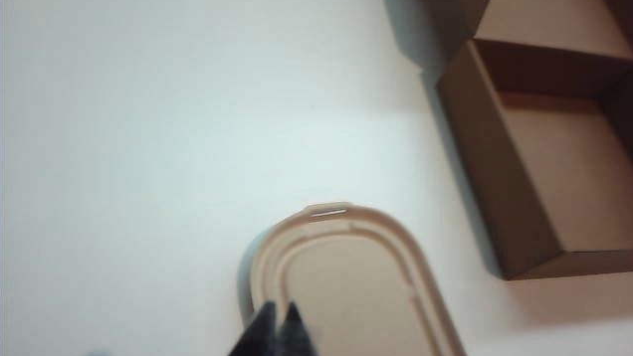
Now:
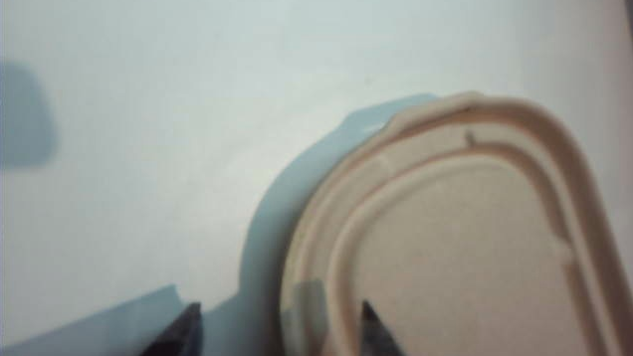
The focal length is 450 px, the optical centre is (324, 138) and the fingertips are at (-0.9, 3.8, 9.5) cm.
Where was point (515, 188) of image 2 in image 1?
[379, 254]
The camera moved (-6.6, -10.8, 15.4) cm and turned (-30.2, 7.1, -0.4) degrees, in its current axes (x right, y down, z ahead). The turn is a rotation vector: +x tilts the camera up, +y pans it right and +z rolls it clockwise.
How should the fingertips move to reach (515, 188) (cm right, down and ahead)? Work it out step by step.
Match in image 1: (379, 254)
Lens distortion: small
Without the rotation = (379, 254) rotated by (30.2, -7.1, 0.4) degrees = (322, 11)
Disparity in x = 322 − 515 = -193 px
Pixels from centre = 322 − 324 = -2 px
Depth = (focal length × move right − pixels from centre × move ahead) / disparity = (450 × (-6.6) − (-2) × 15.4) / (-193) = (-2970 − (-30.8)) / (-193) = -2939.2 / (-193) = 15.2 cm
Right of the camera = (x − centre x) × depth / focal length = (515 − 324) × 15.2 / 450 = 6.5 cm
Down from the camera = (y − centre y) × depth / focal length = (188 − 138) × 15.2 / 450 = 1.7 cm
From the fingertips = (right, down, depth) − fingertips = (6.5, 1.7, 15.2) − (-0.9, 3.8, 9.5) = (7.4, -2.1, 5.7) cm
Between the fingers? no
